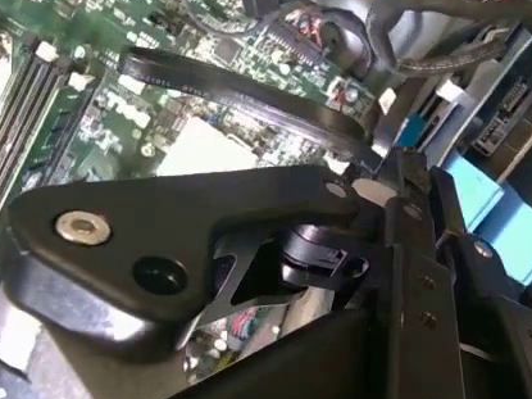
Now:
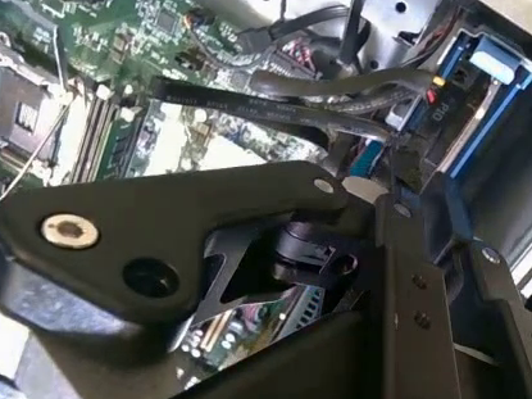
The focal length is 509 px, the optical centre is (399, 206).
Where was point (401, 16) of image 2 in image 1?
out of view
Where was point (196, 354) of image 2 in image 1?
hidden
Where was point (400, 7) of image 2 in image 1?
out of view
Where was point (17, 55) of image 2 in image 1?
out of view
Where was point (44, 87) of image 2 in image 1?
out of view
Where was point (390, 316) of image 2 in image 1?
on the gripper
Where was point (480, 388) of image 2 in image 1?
on the gripper
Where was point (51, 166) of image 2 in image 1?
out of view
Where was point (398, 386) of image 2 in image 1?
on the gripper
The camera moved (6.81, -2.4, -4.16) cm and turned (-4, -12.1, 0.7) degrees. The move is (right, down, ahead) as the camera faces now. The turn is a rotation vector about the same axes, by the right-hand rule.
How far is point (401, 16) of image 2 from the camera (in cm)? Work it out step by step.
Match in image 1: out of view, so can't triangulate
Depth by eye ≈ 23.0 cm
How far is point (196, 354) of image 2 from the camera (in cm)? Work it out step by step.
Match in image 1: hidden, so can't triangulate
Depth by eye ≈ 42.3 cm
